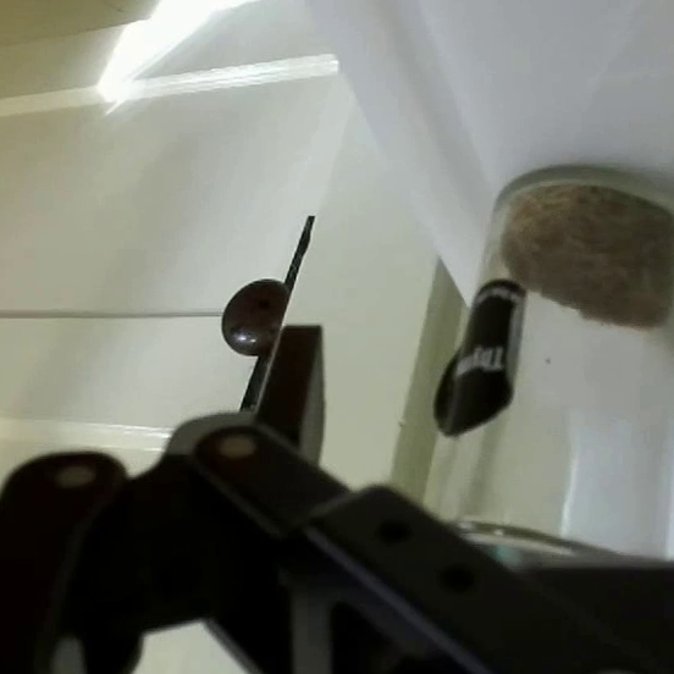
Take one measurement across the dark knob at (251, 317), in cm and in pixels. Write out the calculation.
Actual size ~ 5.4 cm
Edges: (240, 353), (264, 280)
Size in the image = sqrt((264 - 240)**2 + (353 - 280)**2) = 77 px
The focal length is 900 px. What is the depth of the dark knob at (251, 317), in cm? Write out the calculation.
Distance from the camera = focal length * actual size / size in the image = 900 * 5.4 / 77 = 63.1 cm
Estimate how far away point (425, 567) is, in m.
0.09
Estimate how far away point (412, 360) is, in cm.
47.3
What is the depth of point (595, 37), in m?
0.15
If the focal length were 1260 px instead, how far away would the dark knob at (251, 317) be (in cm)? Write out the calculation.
Distance from the camera = focal length * actual size / size in the image = 1260 * 5.4 / 77 = 88.4 cm
